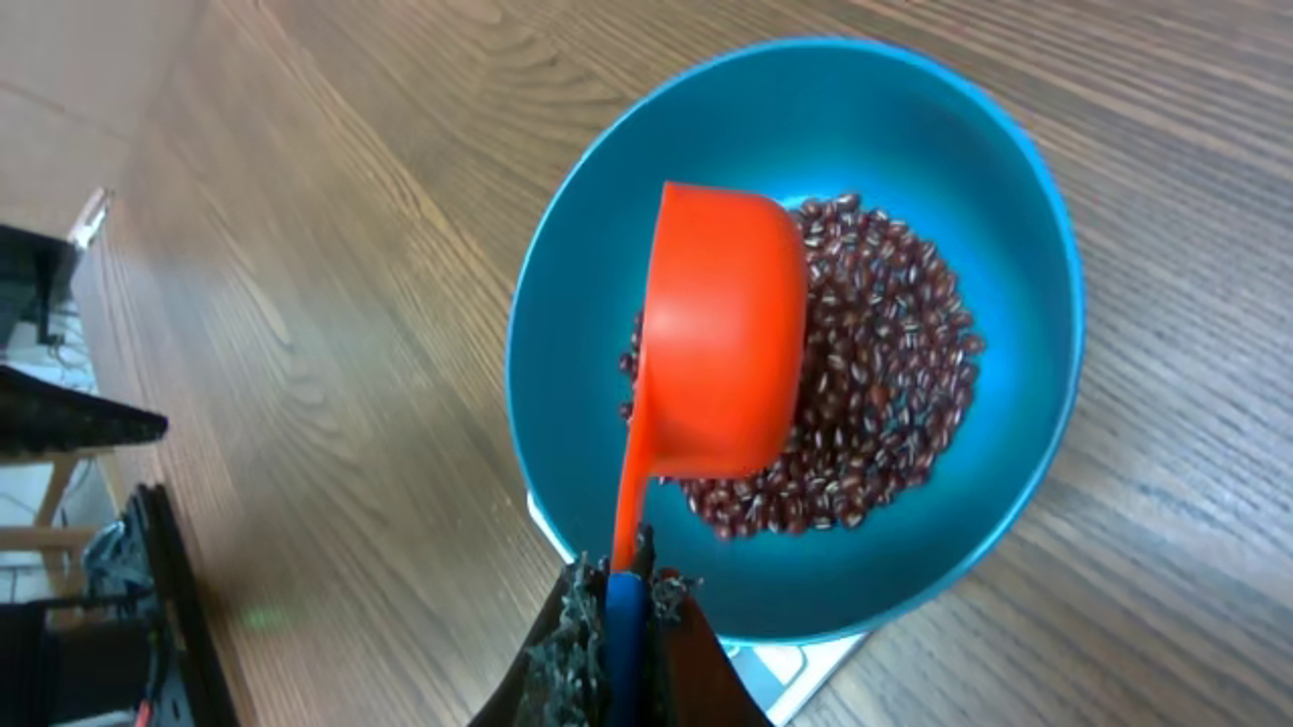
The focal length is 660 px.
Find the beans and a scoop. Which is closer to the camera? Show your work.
Beans: pixel (869, 384), depth ≈ 21.2 cm
Scoop: pixel (718, 326), depth ≈ 12.2 cm
Compare the depths: 12.2 < 21.2
Closer: scoop
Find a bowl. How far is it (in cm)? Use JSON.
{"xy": [588, 265], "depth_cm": 24.3}
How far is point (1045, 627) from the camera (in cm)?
21.6
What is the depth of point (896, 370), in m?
0.210
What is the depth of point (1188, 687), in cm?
19.5
